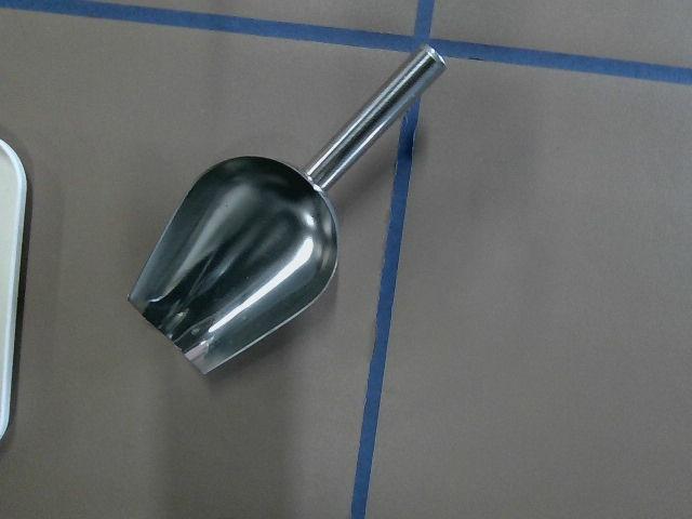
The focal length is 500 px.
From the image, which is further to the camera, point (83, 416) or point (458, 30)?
point (83, 416)

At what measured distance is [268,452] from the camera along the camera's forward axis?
32.1 cm

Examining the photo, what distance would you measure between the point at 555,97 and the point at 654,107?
60mm

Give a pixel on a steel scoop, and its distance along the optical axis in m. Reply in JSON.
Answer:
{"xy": [243, 260], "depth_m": 0.284}

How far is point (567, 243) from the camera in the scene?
307 mm

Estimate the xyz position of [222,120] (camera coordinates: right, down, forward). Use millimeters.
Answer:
(-75, -83, 300)

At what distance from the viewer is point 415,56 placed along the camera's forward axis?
0.248 metres

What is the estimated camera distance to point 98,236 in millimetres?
307

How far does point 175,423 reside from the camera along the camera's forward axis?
0.320 metres

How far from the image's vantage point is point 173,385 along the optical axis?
31.7cm

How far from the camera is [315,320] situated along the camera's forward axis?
312mm

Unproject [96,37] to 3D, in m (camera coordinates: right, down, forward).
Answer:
(-0.149, -0.131, 0.296)

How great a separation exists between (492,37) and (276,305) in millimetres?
204

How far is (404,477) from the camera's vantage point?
1.059 ft

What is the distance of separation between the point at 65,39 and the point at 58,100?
3.6 cm

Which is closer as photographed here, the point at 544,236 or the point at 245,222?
the point at 245,222

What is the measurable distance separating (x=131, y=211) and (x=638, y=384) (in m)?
0.335
